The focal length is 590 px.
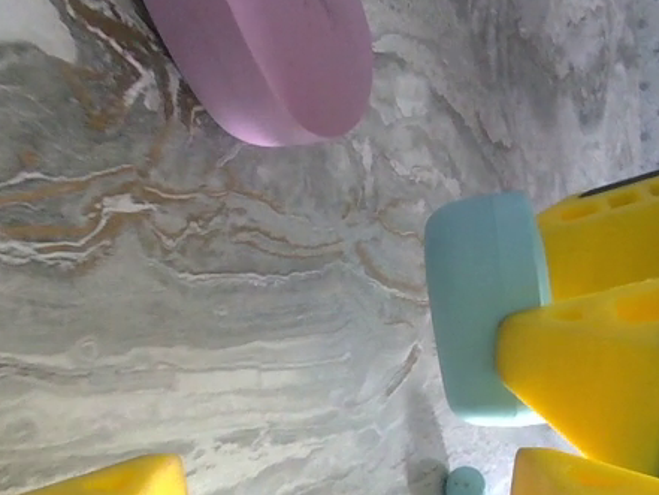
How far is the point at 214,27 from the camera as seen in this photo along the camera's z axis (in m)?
0.10

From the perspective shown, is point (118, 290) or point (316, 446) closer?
point (118, 290)

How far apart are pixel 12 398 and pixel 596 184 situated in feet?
1.33

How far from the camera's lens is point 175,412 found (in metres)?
0.12

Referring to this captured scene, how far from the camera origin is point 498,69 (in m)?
0.26

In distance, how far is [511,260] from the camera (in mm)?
125

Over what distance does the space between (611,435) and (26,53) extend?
0.12m

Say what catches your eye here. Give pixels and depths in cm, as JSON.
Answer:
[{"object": "closed pink oval case", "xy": [256, 15], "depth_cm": 10.4}]

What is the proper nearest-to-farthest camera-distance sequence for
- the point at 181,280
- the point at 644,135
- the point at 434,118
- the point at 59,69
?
the point at 59,69 < the point at 181,280 < the point at 434,118 < the point at 644,135

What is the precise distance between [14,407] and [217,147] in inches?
2.56

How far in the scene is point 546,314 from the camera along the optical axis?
118mm

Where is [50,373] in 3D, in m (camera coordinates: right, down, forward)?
(-0.047, 0.021, 0.099)

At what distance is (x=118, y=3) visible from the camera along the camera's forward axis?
0.11 m

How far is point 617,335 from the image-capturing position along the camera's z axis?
0.10 meters

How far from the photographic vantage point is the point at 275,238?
0.14m

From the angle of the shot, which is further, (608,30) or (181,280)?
(608,30)

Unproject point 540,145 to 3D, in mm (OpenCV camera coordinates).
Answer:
(112, -54, 310)

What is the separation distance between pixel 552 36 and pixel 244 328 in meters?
0.28
